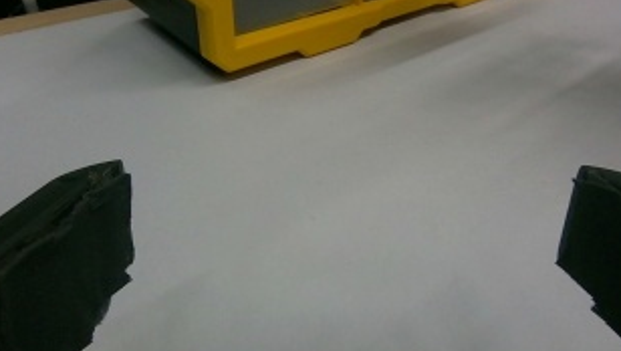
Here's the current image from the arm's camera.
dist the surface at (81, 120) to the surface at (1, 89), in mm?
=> 71 millimeters
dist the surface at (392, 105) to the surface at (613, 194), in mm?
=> 207 millimeters
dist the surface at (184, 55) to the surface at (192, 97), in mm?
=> 61 millimeters
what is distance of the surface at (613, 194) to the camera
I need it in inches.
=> 3.0 inches
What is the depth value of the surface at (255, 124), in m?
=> 0.255 meters
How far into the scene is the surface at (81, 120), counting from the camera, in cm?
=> 25.2 centimeters
